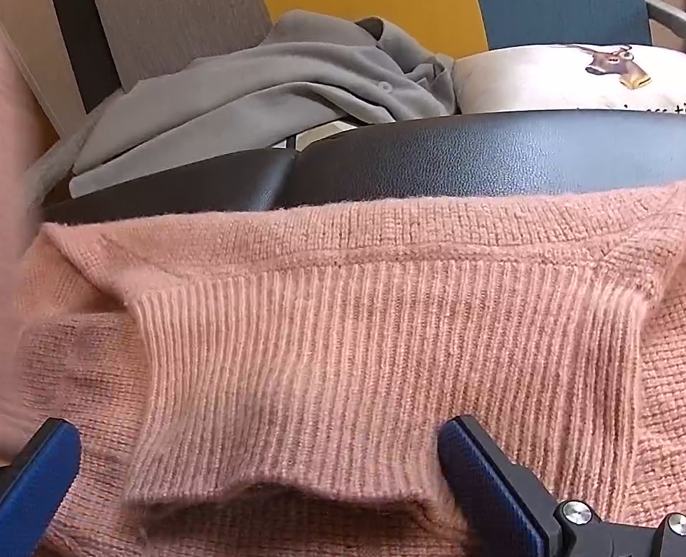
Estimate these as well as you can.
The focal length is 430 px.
**what depth is the surface at (x=66, y=474) at
Give it in cm. Round it.**
8 cm

**What's the range from the camera to the crumpled grey garment at (x=272, y=90)? Give it in cm. Round it.**
54 cm

**Are the camera and the white cushion at (x=595, y=82) separated by more than 21 cm?**
Yes

**closer to camera: the surface at (x=149, y=500) or the surface at (x=239, y=360)?**
The surface at (x=149, y=500)

**Does the camera see the surface at (x=605, y=234) at a greater distance than the surface at (x=32, y=78)?**
No

**What's the z-distance of the surface at (x=607, y=212) from the camera? Give it in cm. Round it.**
15 cm

**Using depth, how far is the surface at (x=66, y=474) from the crumpled grey garment at (x=272, y=90)? Give it in cm. Round it.**
55 cm

**Judging from the image, how far is the surface at (x=403, y=191) from the white cushion at (x=595, y=82)? Give it in cm. Round it.**
42 cm

